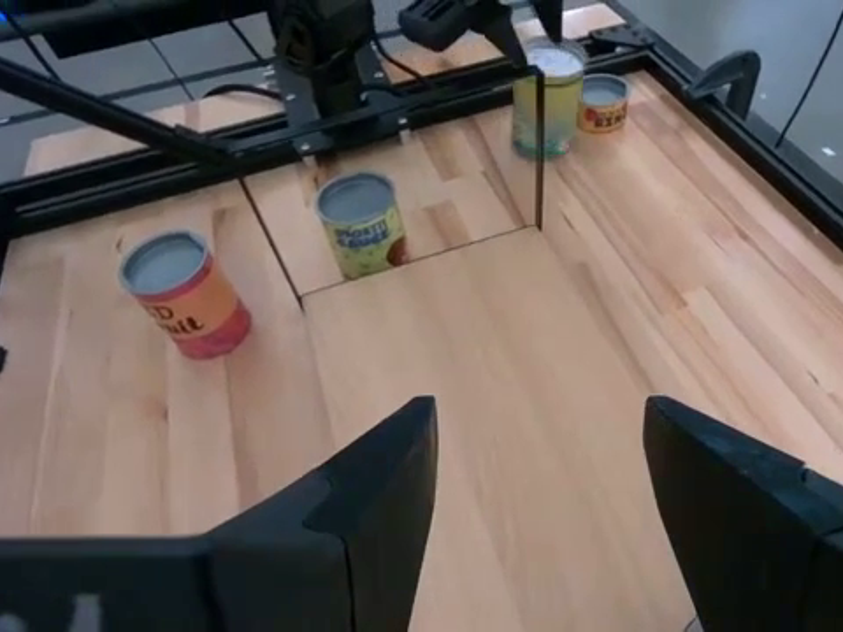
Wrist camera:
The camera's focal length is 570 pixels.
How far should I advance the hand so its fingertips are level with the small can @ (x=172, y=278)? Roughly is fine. 298 mm
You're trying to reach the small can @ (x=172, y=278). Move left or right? left
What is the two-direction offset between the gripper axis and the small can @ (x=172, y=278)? left 245 mm, down 60 mm
